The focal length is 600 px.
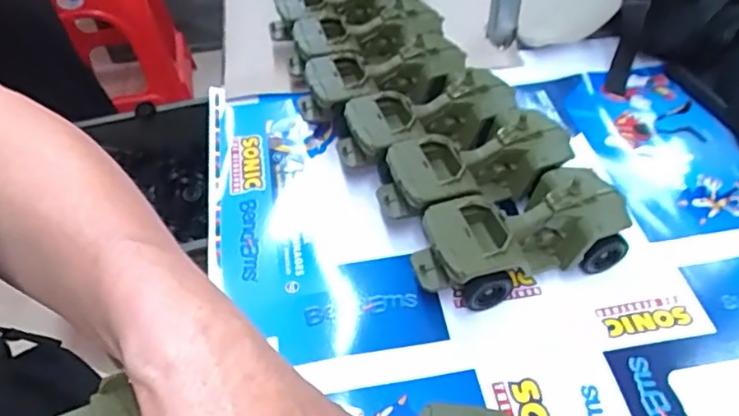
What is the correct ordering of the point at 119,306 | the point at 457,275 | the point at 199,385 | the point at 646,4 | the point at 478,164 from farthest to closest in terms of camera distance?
the point at 646,4
the point at 478,164
the point at 457,275
the point at 119,306
the point at 199,385

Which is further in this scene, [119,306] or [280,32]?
[280,32]

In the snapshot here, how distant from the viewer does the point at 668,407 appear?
46.3 cm

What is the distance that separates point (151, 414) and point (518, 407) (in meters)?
0.36

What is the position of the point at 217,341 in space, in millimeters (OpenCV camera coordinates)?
(-45, 40, 178)

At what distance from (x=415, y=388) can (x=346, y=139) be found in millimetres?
259

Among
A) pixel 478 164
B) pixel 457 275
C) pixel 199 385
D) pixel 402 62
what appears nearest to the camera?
pixel 199 385

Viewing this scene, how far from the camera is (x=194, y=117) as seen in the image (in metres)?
1.37

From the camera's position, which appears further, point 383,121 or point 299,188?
point 299,188

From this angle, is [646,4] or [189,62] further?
[189,62]

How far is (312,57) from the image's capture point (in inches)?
26.53

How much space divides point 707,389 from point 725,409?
0.74 inches

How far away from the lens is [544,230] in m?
0.52

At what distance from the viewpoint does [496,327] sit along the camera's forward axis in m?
0.52

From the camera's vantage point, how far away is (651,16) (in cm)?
72.0

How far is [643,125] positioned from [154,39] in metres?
1.27

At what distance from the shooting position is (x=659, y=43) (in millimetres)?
723

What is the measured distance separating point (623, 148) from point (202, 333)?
0.58 meters

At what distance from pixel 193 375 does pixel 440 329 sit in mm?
373

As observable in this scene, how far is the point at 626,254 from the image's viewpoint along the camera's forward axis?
1.786 feet

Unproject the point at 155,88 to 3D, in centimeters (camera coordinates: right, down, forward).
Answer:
(-55.7, -31.1, 155.8)

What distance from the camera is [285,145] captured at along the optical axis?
26.95 inches

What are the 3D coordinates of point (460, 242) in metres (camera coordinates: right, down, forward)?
(0.075, 0.029, 0.493)
